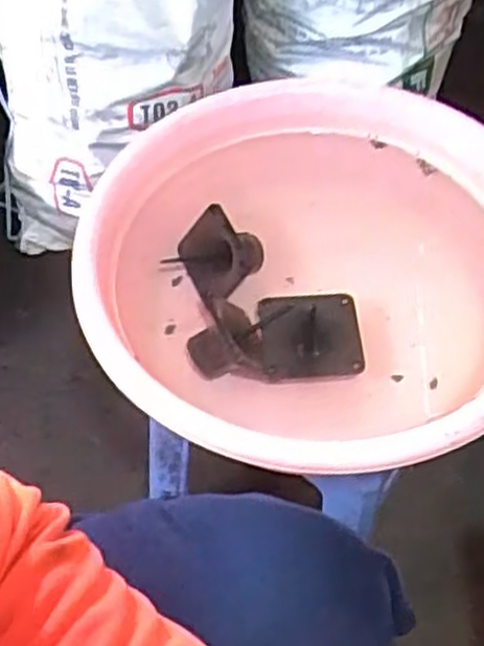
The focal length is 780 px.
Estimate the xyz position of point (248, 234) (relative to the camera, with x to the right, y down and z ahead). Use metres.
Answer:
(0.006, -0.088, 0.792)

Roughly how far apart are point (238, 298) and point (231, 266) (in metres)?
0.03

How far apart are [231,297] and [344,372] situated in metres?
0.14

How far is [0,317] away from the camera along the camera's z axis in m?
1.27

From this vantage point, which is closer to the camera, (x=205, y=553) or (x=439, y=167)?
(x=205, y=553)

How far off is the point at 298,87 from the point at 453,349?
0.32 metres

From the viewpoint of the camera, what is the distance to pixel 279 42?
1.46 m

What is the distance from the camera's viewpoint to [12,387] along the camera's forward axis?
4.136 feet

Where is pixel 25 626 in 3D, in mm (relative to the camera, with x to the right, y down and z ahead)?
(-77, 108, 267)

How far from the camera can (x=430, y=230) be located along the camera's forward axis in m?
0.79

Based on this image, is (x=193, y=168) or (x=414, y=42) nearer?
(x=193, y=168)

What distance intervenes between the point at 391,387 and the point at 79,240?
317 mm

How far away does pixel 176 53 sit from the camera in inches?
47.38

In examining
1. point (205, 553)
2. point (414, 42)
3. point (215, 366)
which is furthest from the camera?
point (414, 42)

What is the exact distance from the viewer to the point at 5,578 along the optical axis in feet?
0.90

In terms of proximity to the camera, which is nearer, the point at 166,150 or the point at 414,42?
the point at 166,150

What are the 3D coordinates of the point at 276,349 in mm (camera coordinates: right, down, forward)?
(32, 25, 723)

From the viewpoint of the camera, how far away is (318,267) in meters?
0.80

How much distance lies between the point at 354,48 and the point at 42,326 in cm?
72.2

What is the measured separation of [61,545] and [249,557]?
0.322 feet

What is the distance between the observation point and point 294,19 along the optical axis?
4.508 ft

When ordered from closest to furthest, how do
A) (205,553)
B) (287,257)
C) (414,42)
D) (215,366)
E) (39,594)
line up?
(39,594) → (205,553) → (215,366) → (287,257) → (414,42)

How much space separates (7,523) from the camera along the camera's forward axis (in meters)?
0.29
